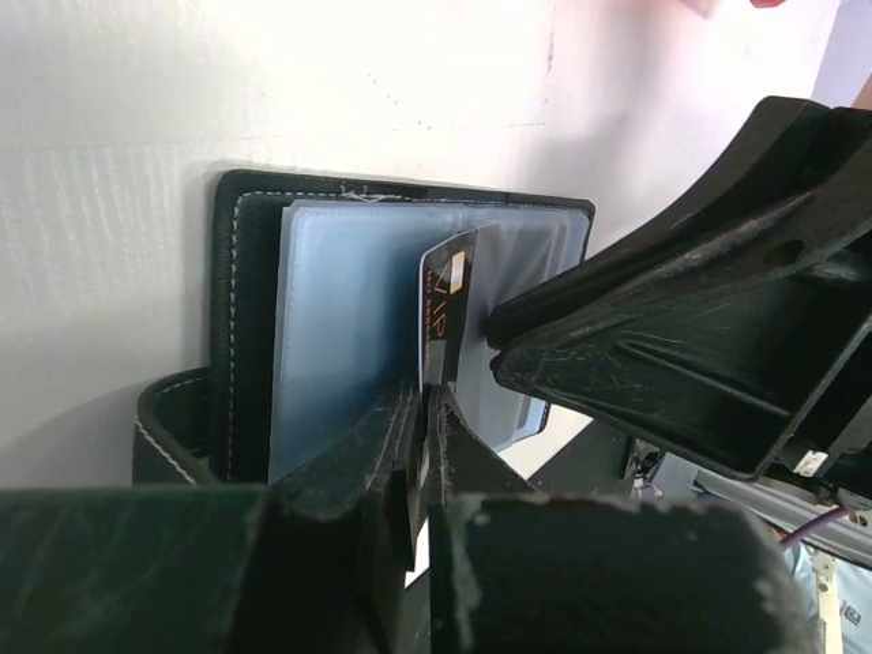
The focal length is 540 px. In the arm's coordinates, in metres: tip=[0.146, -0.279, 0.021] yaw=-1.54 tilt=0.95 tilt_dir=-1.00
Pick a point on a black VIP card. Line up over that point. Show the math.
Black VIP card: at (443, 311)
Where the gripper would land: (389, 373)
Gap right in the picture ≈ 0.011 m
Gap up in the picture ≈ 0.020 m
Picture right, in the arm's axes = (cos(yaw), sin(yaw)) = (cos(-1.54), sin(-1.54)) = (0.031, -1.000)
Picture up, in the arm's axes = (-sin(yaw), cos(yaw)) = (1.000, 0.031)
Move = gap right × picture right + gap up × picture up = 0.011 × (0.031, -1.000) + 0.020 × (1.000, 0.031) = (0.020, -0.010) m
Target = tip + move = (0.146, -0.279) + (0.020, -0.010) = (0.166, -0.289) m
Distance to move = √(0.020² + (-0.010)²) = 0.022 m
Lined up to begin with (within 0.02 m)? 0.022 ≥ 0.02, so no
